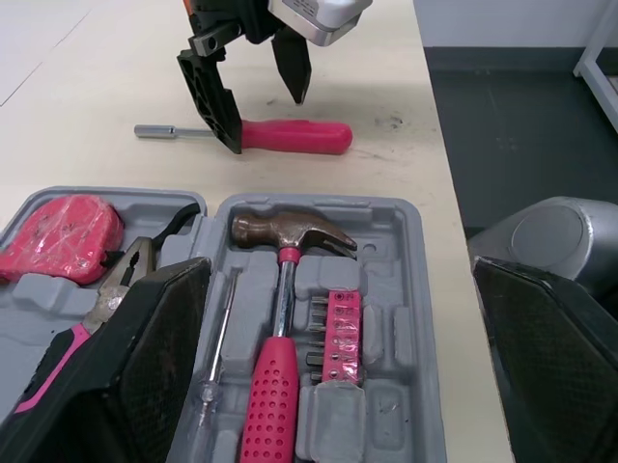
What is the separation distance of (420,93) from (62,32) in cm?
41.1

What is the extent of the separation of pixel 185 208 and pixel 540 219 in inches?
10.97

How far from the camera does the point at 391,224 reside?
0.228 meters

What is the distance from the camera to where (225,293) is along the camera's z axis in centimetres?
20.0

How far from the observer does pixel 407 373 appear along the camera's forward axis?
17.3cm

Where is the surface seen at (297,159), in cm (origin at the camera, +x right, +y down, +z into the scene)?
(-1.2, -5.6, 28.7)

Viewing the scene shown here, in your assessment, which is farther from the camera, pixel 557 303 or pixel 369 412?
pixel 369 412

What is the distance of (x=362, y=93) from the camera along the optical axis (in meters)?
0.337

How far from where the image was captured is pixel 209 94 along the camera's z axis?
253mm

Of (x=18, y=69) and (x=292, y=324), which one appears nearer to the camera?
(x=292, y=324)

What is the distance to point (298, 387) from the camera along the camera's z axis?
17.4 centimetres

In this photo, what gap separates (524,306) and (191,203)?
0.198m

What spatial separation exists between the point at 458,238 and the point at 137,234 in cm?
20.0

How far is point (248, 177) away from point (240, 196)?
0.160ft

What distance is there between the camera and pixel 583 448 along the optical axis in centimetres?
6.3

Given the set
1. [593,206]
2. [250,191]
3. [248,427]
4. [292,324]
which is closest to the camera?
[248,427]

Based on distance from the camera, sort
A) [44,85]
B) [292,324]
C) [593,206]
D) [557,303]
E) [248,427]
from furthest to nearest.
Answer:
[44,85] → [593,206] → [292,324] → [248,427] → [557,303]

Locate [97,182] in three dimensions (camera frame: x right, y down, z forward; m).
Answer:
(-0.160, -0.038, 0.279)

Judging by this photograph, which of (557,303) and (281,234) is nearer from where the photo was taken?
(557,303)

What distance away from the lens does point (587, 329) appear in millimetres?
63

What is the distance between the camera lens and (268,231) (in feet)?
0.720

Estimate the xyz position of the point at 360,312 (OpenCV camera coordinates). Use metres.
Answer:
(0.023, 0.039, 0.190)

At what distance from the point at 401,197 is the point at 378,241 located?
4.7 cm
